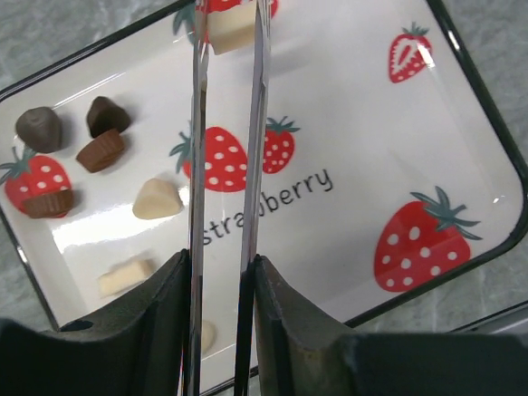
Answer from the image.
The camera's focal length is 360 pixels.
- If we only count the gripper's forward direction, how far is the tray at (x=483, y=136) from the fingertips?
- 131 mm
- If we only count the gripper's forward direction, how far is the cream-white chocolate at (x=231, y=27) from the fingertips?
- 101 mm
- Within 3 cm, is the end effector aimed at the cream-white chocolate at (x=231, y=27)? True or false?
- false
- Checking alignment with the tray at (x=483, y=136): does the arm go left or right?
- right
